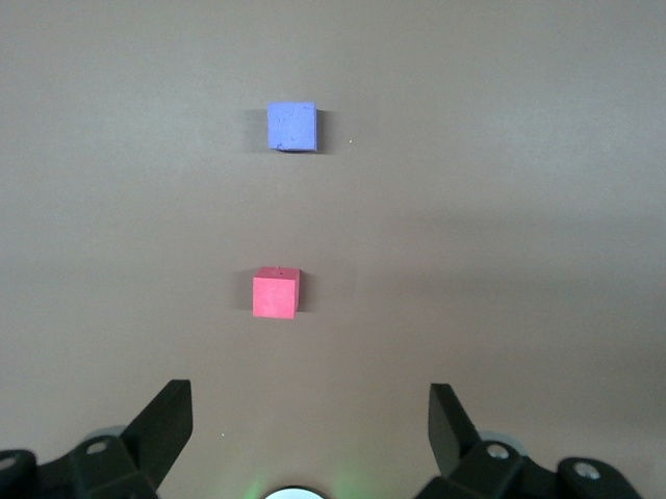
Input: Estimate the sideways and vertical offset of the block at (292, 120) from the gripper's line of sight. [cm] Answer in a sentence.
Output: Move the gripper 4.7 cm left and 20.4 cm up.
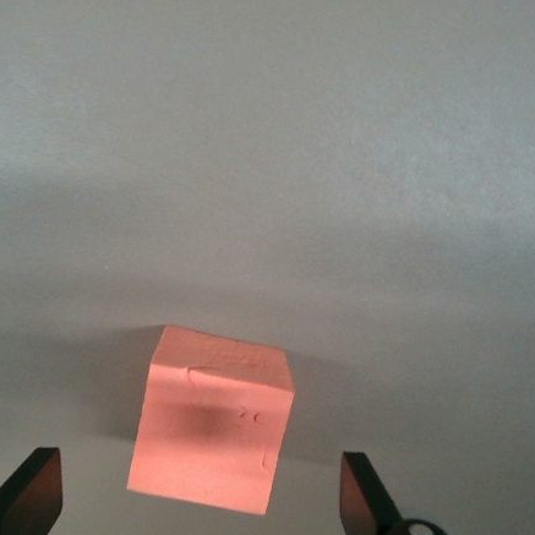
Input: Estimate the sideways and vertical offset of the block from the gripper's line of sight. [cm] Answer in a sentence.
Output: Move the gripper 0.5 cm right and 1.7 cm up.
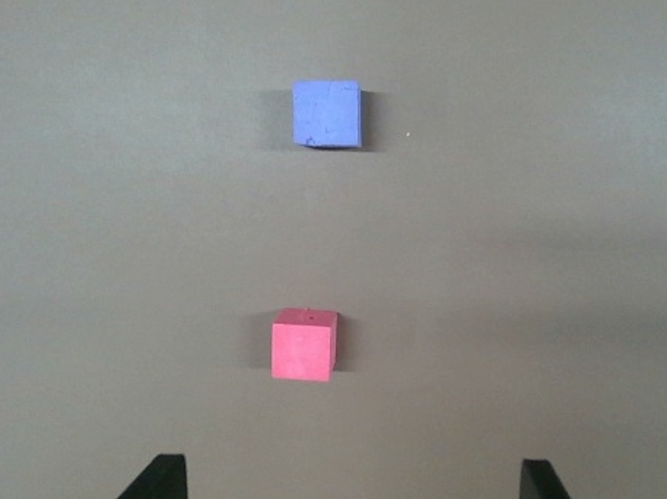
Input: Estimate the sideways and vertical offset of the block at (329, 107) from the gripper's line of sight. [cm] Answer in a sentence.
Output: Move the gripper 4.7 cm left and 18.9 cm up.
